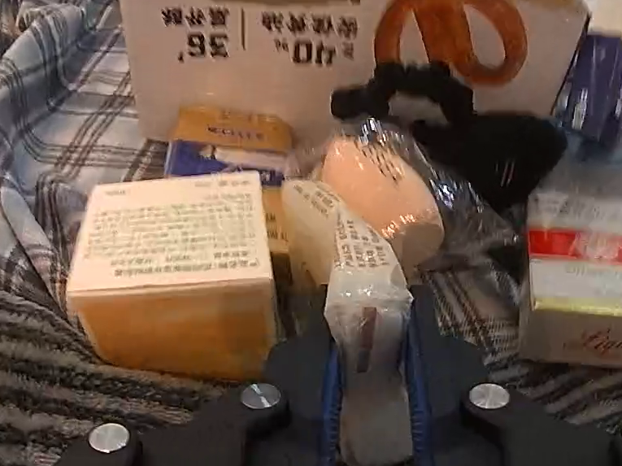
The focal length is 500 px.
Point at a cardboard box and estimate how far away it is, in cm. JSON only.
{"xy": [253, 4], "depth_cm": 19.6}
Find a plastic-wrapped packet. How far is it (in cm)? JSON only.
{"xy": [415, 202], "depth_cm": 16.7}
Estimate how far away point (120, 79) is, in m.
0.281
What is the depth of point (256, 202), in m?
0.132
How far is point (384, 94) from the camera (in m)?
0.196
